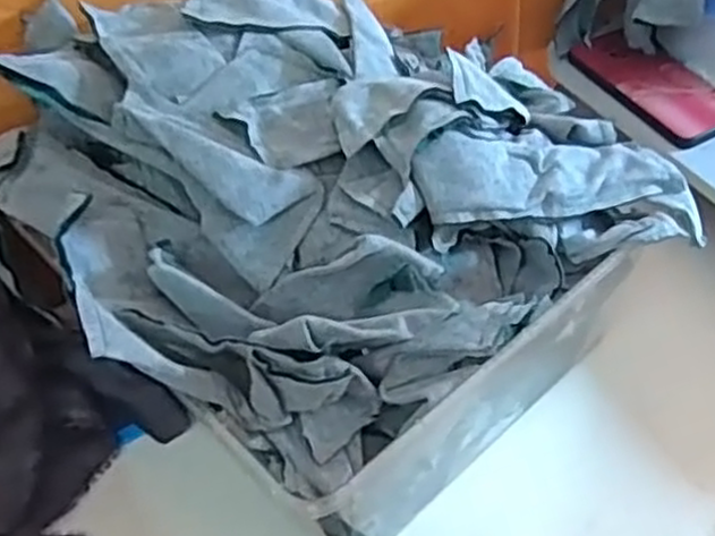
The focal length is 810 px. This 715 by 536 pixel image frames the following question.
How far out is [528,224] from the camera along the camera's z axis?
478 millimetres

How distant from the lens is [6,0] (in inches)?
21.18

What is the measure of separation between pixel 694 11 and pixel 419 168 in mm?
320

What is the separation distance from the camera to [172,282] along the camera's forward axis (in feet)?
1.48

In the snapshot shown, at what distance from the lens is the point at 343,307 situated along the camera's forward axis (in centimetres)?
44.7

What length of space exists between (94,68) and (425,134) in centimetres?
19.5

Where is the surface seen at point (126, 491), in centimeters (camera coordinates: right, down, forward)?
(-13.9, 14.1, 56.8)

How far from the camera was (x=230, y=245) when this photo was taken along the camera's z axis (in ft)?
1.51

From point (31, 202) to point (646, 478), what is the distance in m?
0.41

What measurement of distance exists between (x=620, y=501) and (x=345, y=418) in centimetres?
20.3

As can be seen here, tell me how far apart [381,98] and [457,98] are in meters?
0.04

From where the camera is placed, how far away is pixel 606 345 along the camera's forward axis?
0.58m

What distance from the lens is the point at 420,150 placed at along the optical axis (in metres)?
0.45

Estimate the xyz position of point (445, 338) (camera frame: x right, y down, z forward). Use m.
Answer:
(0.049, 0.037, 0.429)

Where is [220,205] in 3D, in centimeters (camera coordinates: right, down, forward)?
(-6.8, -3.4, 45.7)

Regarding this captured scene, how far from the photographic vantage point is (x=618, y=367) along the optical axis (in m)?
0.57

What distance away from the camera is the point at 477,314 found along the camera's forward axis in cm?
43.4
